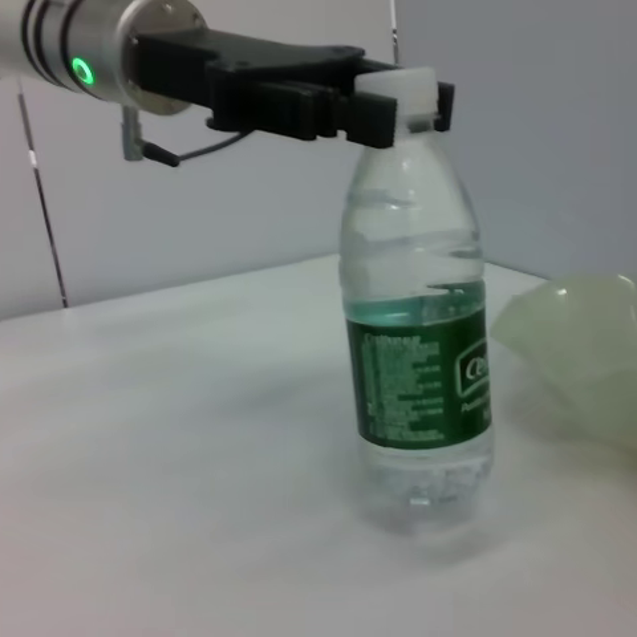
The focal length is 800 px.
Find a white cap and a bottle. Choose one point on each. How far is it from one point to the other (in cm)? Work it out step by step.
White cap: pixel (414, 86), depth: about 31.1 cm
Bottle: pixel (412, 264), depth: about 32.0 cm
Offset across the image: about 6.8 cm
Depth offset = 32.0 - 31.1 = 0.9 cm
Straight-line distance = sqrt(offset across the image^2 + depth offset^2) = sqrt(6.8^2 + 0.9^2) = 6.9 cm
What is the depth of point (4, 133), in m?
0.77
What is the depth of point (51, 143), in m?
0.79
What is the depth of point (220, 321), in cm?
72.4
